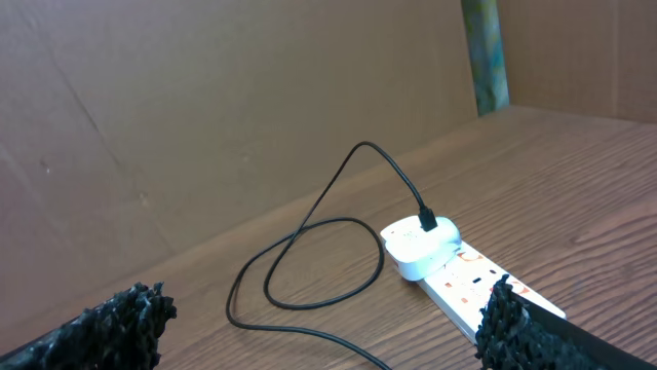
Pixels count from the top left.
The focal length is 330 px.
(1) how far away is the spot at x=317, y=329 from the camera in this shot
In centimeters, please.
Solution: 34.1 centimeters.
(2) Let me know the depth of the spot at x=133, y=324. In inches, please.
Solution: 3.2 inches.
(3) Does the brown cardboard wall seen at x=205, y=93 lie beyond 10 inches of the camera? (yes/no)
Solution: Yes.
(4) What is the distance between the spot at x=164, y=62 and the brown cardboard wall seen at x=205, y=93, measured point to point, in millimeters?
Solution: 76 millimeters.
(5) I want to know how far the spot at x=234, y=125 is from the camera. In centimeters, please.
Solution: 58.8 centimeters.
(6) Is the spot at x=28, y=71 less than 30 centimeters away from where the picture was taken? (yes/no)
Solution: No.
